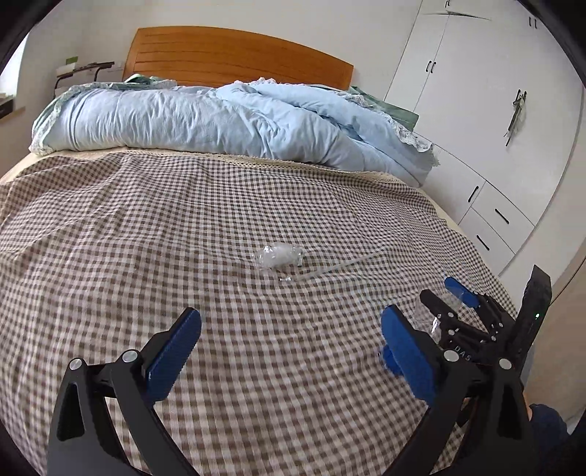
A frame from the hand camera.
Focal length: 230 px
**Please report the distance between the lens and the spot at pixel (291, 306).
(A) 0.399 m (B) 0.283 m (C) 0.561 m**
B

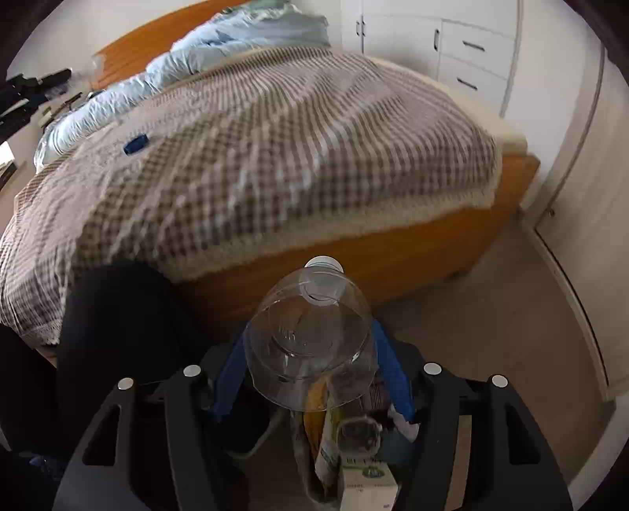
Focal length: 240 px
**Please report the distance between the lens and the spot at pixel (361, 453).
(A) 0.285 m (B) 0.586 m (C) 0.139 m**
A

